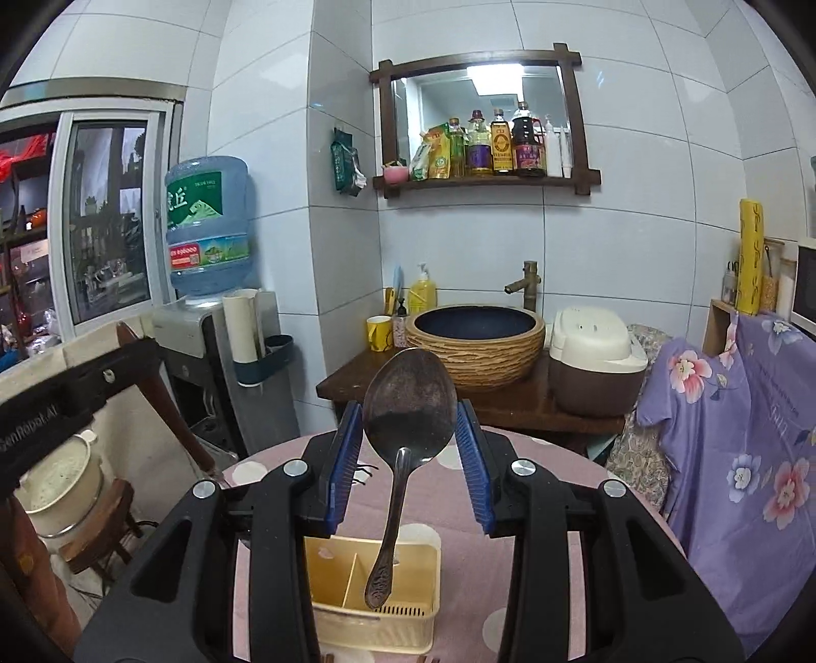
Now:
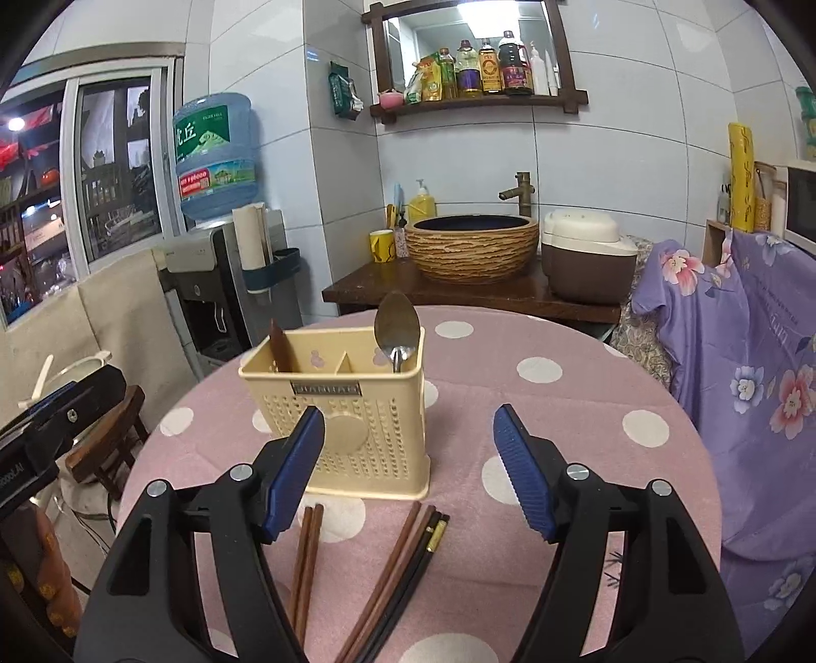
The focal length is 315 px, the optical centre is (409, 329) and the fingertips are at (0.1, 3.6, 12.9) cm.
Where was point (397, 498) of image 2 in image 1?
[403, 652]
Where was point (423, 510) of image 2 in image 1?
[428, 660]
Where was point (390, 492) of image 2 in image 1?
[396, 647]
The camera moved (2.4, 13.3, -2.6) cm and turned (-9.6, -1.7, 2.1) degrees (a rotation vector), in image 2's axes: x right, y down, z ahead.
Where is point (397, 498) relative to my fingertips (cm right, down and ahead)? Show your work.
Match in image 1: (403, 652)
Lens distortion: too large to triangulate
Estimated depth ≈ 26.9 cm
Right of the camera ≈ -1.2 cm
Down from the camera ≈ 16.2 cm
Offset = (right, down, depth) − fingertips = (-1.2, 16.2, 26.9) − (0.1, 3.6, 12.9) = (-1.3, 12.6, 14.0) cm
If I closed now, would that point be between the fingertips? no
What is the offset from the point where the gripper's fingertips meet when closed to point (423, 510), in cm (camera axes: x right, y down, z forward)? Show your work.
Match in image 1: (428, 660)
Lens distortion: too large to triangulate
Estimated depth ≈ 25.7 cm
Right of the camera ≈ 1.3 cm
Down from the camera ≈ 16.8 cm
Offset = (right, down, depth) − fingertips = (1.3, 16.8, 25.7) − (0.1, 3.6, 12.9) = (1.2, 13.2, 12.8) cm
If I closed now, would that point be between the fingertips? no
